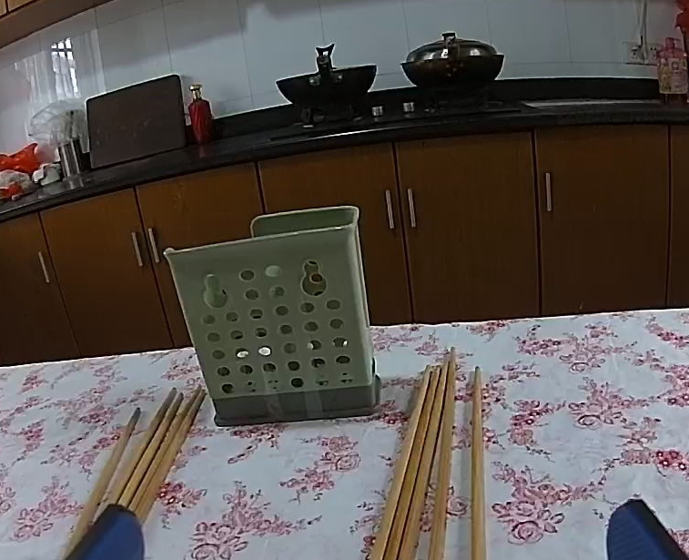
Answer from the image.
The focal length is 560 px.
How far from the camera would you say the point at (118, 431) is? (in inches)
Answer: 17.0 inches, roughly.
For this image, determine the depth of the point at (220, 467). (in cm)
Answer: Somewhere near 36.6 centimetres.
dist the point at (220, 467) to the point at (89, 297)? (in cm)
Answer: Around 154.0 centimetres, point to point.
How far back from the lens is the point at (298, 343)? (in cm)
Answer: 39.3 centimetres or so.
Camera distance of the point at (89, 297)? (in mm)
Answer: 1707 millimetres from the camera.
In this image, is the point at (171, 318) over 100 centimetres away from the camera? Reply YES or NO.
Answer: YES
